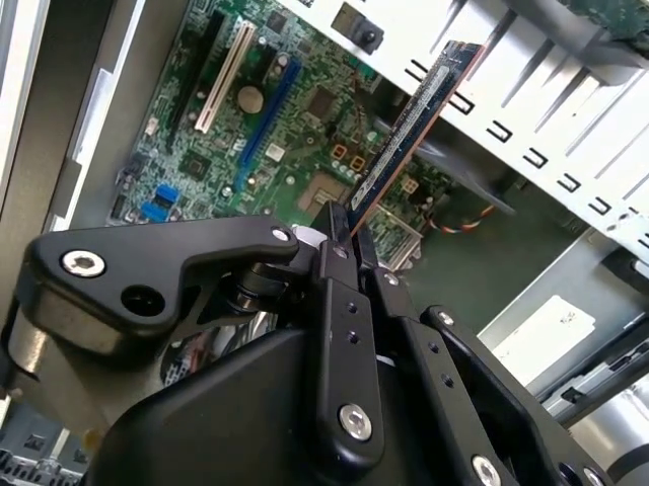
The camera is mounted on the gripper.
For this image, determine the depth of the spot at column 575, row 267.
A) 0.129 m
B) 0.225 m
B

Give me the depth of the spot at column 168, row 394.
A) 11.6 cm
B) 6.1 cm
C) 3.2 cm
B

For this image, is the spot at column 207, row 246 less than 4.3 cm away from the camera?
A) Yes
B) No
B

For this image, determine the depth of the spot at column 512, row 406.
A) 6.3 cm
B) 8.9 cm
B

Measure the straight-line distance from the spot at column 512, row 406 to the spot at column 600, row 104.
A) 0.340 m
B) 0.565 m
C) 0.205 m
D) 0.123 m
A

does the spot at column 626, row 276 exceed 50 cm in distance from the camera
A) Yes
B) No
B

